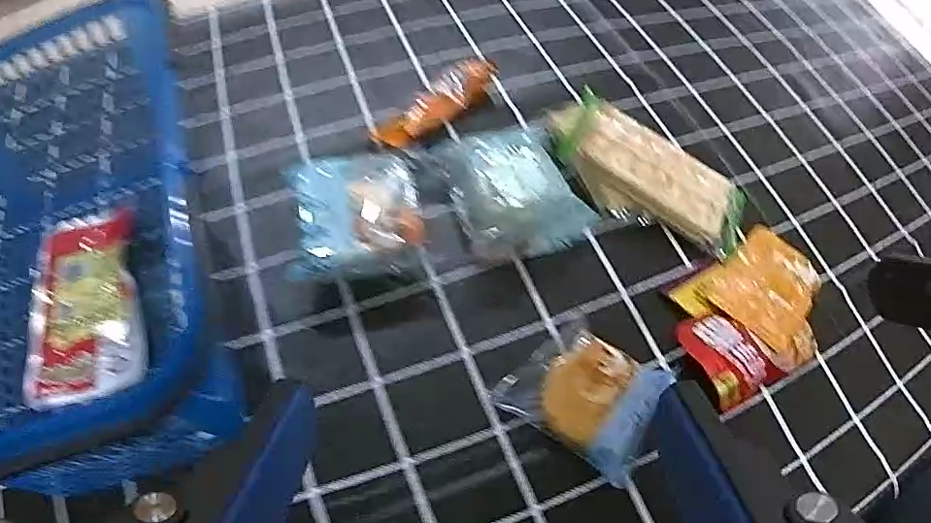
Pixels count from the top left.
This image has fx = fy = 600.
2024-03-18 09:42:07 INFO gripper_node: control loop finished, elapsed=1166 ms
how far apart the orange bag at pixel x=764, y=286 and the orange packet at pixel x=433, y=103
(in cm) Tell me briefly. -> Looks like 23.3 centimeters.
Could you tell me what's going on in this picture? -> Several small packaged items are spread over a black cloth with a white grid pattern, next to a blue plastic basket with another packet inside, as a gripper reaches in.
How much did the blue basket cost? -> Can't tell from the photo
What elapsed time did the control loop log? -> The log gives an elapsed time of 1166 ms.
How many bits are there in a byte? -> Eight bits
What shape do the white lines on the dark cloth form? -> Squares, in a grid
